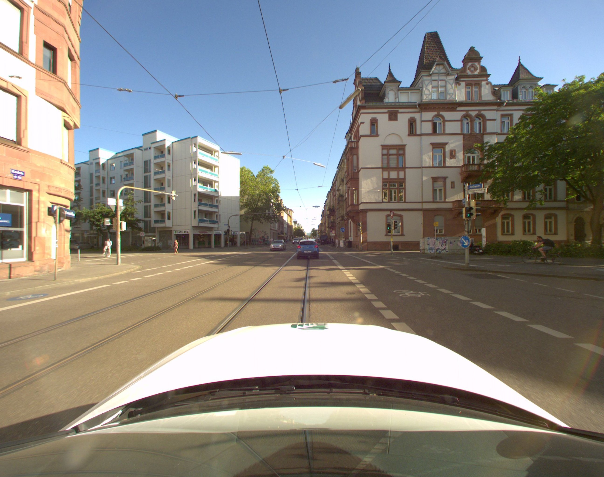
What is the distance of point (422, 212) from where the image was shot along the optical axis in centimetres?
2630

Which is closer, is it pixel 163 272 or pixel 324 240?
pixel 163 272

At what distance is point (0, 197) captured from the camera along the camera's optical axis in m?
8.65

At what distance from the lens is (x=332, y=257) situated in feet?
59.7

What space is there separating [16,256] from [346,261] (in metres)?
15.1

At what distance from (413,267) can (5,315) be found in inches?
537

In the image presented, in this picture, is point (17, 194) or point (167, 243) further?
point (167, 243)

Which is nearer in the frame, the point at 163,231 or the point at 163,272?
the point at 163,272

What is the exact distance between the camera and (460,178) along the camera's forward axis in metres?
26.1

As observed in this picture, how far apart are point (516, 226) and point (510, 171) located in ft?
29.7

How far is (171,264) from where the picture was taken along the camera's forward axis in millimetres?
14415

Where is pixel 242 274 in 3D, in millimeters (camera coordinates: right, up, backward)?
(-2763, -1596, -9808)

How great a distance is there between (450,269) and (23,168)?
18.6m

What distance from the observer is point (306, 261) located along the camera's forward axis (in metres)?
15.0

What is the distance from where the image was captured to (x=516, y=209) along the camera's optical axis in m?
26.1

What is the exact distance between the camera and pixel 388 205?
2645 cm

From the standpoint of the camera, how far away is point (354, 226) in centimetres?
3131

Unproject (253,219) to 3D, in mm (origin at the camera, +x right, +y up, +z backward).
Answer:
(-13051, 4356, -56230)

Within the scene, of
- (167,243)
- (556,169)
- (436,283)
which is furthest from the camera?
(167,243)

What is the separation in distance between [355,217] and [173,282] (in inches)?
910

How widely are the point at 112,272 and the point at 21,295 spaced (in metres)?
4.39

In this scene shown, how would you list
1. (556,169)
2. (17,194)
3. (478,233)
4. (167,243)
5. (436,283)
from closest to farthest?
1. (436,283)
2. (17,194)
3. (556,169)
4. (478,233)
5. (167,243)

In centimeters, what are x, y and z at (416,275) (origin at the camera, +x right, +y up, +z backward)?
(441, -151, -903)
